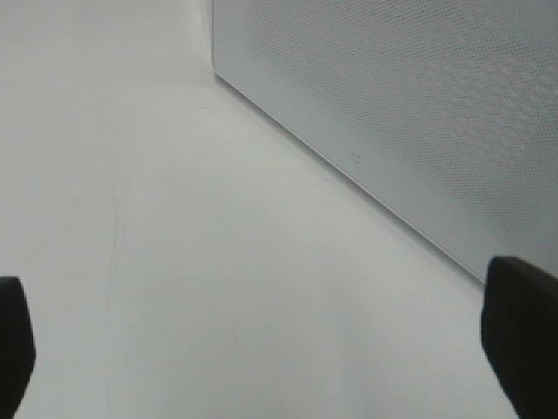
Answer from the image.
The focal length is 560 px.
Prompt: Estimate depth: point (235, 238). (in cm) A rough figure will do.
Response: ~42 cm

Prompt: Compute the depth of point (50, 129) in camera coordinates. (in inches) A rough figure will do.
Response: ~19 in

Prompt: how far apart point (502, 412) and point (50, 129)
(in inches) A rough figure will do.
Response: ~16 in

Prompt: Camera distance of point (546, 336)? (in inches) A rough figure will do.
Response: ~4 in

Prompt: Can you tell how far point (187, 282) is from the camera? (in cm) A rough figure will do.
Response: ~39 cm

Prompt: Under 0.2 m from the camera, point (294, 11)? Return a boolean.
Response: false

